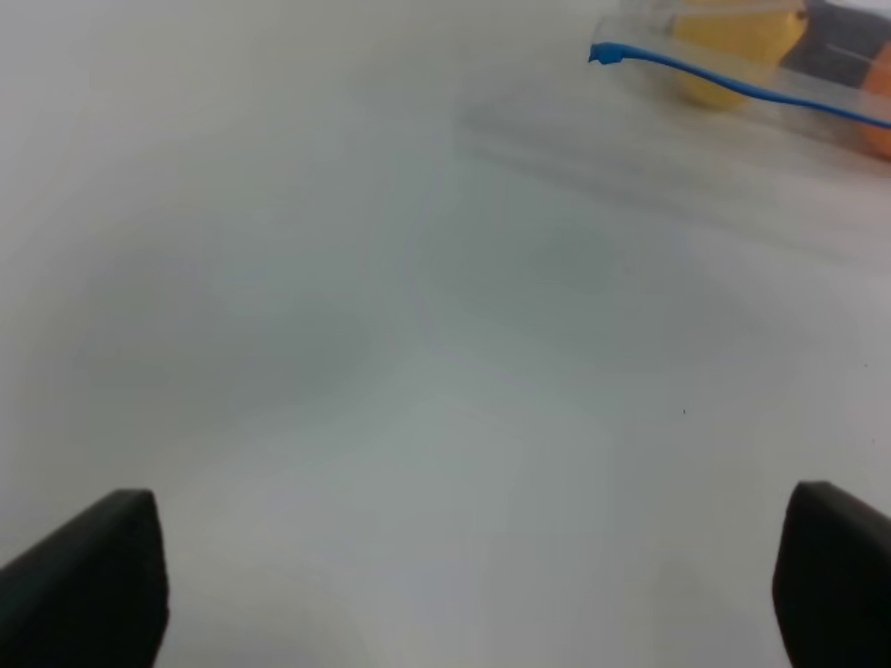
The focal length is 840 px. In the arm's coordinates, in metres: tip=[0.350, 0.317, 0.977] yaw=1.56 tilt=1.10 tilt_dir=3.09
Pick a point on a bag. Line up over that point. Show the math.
Bag: at (752, 71)
Where the gripper would land: below the picture
Error right in the picture ≈ 0.174 m
Error up in the picture ≈ 0.357 m
Picture right, in the arm's axes = (cos(yaw), sin(yaw)) = (cos(1.56), sin(1.56)) = (0.011, 1.000)
Picture up, in the arm's axes = (-sin(yaw), cos(yaw)) = (-1.000, 0.011)
Move = error right × picture right + error up × picture up = 0.174 × (0.011, 1.000) + 0.357 × (-1.000, 0.011) = (-0.355, 0.178) m
Goal = tip + move = (0.350, 0.317) + (-0.355, 0.178) = (-0.005, 0.495) m
Length of the move = √((-0.355)² + 0.178²) = 0.397 m
Lined up to begin with (within 0.02 m)? 0.397 ≥ 0.02, so no
